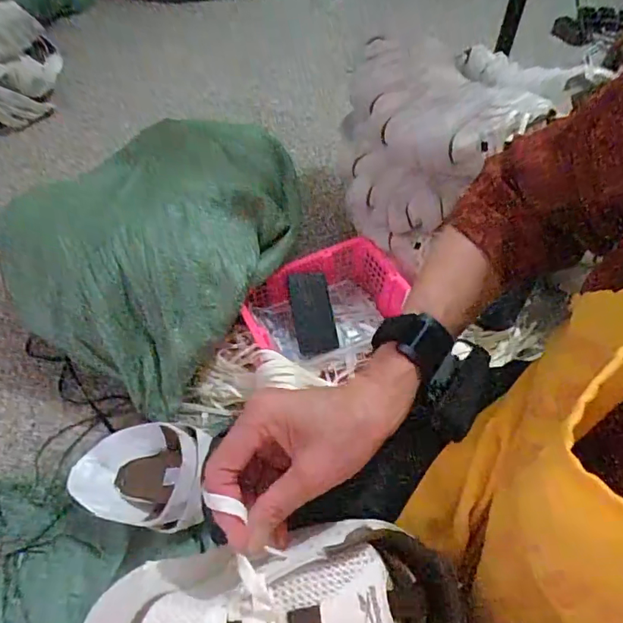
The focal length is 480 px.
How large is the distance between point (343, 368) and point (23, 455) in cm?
59.1

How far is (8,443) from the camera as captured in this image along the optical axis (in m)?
0.847

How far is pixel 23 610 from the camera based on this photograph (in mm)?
683

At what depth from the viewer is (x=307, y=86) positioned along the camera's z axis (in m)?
1.394

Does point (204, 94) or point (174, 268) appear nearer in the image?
point (174, 268)

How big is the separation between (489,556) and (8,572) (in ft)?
2.385

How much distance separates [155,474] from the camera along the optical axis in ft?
2.538

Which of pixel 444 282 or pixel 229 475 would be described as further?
pixel 444 282

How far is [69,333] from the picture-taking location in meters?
0.830

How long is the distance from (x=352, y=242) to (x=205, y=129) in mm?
500

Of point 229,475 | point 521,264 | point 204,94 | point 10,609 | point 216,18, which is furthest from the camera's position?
point 204,94

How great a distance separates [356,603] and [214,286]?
62.9cm

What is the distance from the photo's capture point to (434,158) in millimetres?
839

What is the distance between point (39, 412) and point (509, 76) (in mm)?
1060

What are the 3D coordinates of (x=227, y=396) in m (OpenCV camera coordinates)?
(-0.156, 0.157, 0.883)

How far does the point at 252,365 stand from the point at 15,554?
46.5cm

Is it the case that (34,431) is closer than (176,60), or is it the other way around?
(34,431)

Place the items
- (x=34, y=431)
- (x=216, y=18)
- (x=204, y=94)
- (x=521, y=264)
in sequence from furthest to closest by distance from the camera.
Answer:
(x=204, y=94), (x=216, y=18), (x=34, y=431), (x=521, y=264)

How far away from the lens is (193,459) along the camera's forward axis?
0.706 meters

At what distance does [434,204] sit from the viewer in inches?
35.72

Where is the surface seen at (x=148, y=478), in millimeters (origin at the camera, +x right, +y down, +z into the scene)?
(-265, 273, 774)

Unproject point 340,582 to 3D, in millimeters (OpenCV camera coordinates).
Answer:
(17, 165, 288)

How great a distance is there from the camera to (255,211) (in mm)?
925
